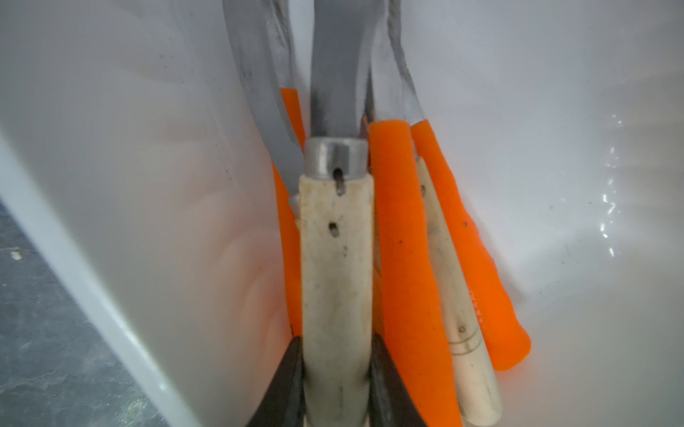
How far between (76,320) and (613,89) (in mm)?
311

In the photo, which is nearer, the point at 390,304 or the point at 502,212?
the point at 390,304

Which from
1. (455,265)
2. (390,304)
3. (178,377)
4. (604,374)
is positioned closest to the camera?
(178,377)

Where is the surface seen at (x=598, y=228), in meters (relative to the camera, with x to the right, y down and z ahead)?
(0.172, 0.009, 0.156)

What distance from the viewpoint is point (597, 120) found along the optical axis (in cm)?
13.7

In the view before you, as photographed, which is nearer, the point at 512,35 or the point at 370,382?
the point at 370,382

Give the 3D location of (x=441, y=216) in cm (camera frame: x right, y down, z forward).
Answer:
(4.5, 0.1, 10.2)

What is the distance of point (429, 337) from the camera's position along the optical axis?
82 mm

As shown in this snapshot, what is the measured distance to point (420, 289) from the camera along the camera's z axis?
8.2 cm

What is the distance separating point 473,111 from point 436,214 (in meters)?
0.065

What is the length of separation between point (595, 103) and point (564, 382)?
0.488ft

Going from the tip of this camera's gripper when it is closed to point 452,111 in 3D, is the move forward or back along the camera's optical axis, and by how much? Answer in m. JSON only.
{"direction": "forward", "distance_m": 0.030}

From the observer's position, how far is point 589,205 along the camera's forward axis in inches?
5.98

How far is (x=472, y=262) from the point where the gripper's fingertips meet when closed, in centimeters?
8.6

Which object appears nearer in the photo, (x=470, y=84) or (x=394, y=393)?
(x=394, y=393)

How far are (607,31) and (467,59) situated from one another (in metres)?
0.078

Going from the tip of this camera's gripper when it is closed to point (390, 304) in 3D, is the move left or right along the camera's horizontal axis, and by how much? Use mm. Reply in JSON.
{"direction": "right", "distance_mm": 18}

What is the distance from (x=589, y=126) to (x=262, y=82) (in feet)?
0.591

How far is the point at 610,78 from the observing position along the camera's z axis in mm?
130

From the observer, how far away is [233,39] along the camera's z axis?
8.7 centimetres

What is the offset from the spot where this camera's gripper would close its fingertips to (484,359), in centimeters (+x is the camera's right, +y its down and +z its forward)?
(6.9, 1.3, 1.7)

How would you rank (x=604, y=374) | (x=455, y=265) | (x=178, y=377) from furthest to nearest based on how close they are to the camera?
(x=604, y=374) → (x=455, y=265) → (x=178, y=377)

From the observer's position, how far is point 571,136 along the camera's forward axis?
0.453ft

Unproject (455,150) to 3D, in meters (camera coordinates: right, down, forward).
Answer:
(0.065, -0.032, 0.131)

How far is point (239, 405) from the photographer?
80 mm

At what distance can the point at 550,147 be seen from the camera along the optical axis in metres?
0.138

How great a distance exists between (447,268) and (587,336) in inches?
4.97
